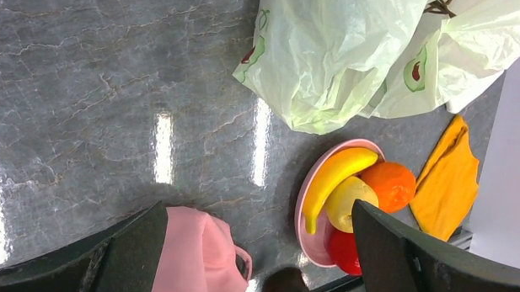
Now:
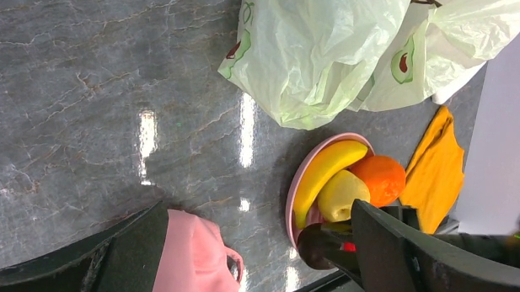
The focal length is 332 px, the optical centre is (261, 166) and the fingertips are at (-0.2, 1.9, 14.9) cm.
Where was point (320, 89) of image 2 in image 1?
[333, 95]
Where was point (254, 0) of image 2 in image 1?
[270, 8]
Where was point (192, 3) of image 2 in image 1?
[211, 10]
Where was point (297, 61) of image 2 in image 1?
[308, 66]
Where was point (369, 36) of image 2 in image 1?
[381, 44]
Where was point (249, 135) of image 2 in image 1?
[261, 138]
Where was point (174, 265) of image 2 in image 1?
[185, 260]
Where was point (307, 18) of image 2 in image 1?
[320, 25]
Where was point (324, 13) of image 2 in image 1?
[337, 21]
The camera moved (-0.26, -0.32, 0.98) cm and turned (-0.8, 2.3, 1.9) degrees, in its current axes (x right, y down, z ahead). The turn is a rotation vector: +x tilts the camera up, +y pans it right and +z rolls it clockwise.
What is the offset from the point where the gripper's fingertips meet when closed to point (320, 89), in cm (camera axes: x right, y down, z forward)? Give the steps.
Match in image 1: (333, 95)
Lens distortion: small
With the camera's turn undone = (333, 95) rotated by (0.8, -2.3, -1.9) degrees = (317, 89)
Shift in x = 317 - 320 = -3 px, too small to triangulate
Depth by eye ≈ 32.5 cm
Right of the camera = (x - centre x) × depth / focal length = (320 - 261) × 32.5 / 332 = 5.8 cm
Down from the camera = (y - centre y) × depth / focal length = (89 - 166) × 32.5 / 332 = -7.5 cm
Offset = (right, down, depth) - fingertips = (5.8, -7.5, 32.5) - (-0.2, 1.9, 14.9) = (6.0, -9.4, 17.6) cm
If I closed now, would that point be between the fingertips? no
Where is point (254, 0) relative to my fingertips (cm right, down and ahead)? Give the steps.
Match in image 1: (270, 8)
Lens distortion: small
With the camera's turn undone = (270, 8) rotated by (0.8, -2.3, -1.9) degrees = (251, 2)
Shift in x = 251 - 254 = -3 px, too small to triangulate
Depth by eye ≈ 29.0 cm
Right of the camera ≈ -0.6 cm
Down from the camera ≈ -14.7 cm
Offset = (right, down, depth) - fingertips = (-0.6, -14.7, 29.0) - (-0.2, 1.9, 14.9) = (-0.4, -16.6, 14.1) cm
If I closed now, would that point be between the fingertips? no
